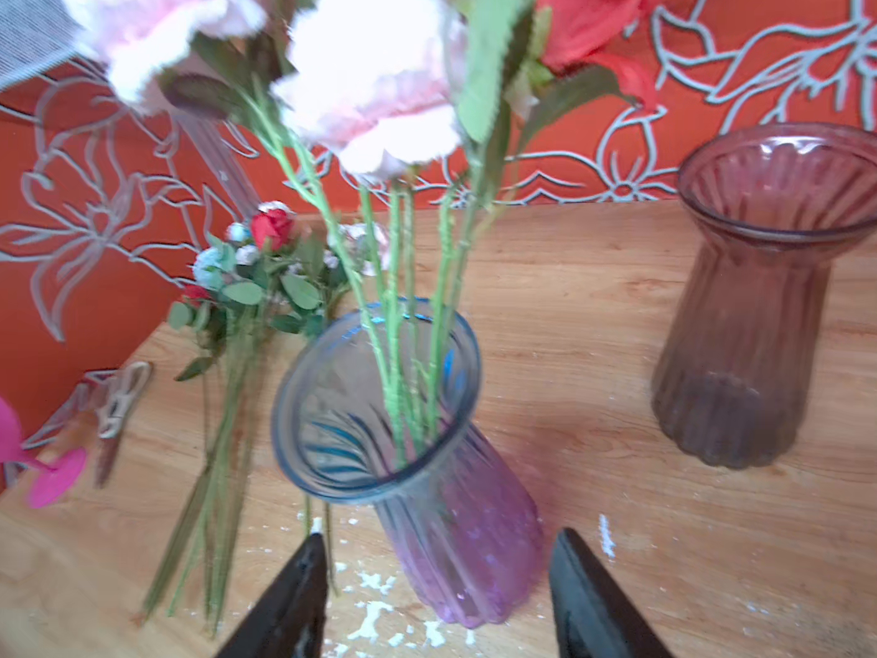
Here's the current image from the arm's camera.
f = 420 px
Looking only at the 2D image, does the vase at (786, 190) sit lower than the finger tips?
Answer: no
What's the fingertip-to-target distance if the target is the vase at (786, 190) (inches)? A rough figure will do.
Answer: 11
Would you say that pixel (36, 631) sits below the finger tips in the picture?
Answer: yes
